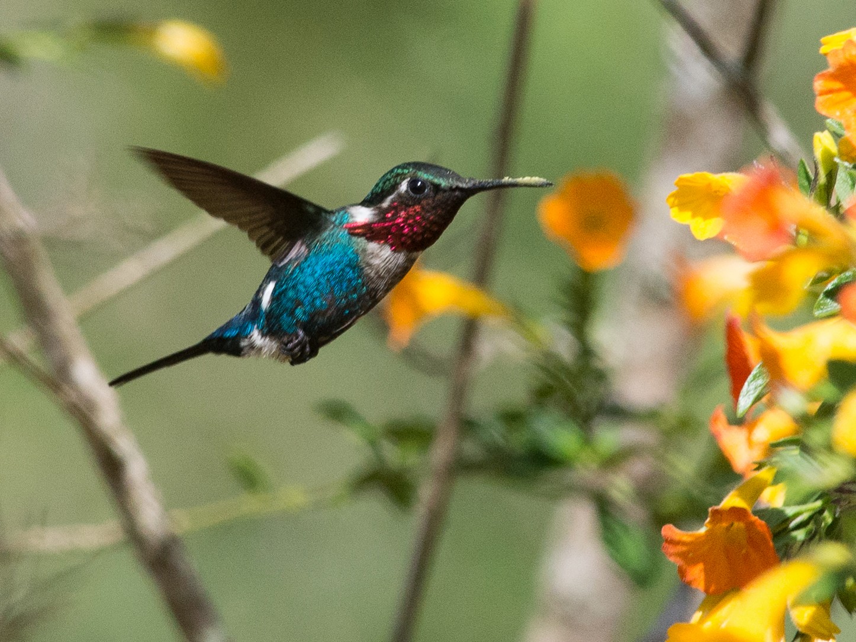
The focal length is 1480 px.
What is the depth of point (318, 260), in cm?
24.5
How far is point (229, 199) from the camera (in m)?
0.249
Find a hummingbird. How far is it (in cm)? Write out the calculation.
Pixel: (315, 250)
Edge pixels: (109, 384), (548, 182)
Span in pixels = √((548 − 109)² + (384 − 182)²) = 483 px
Physical span ≈ 7.8 cm
Depth = focal length × physical span ÷ span in pixels = 1480 × 7.8 ÷ 483 = 23.9 cm
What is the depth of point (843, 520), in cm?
19.9
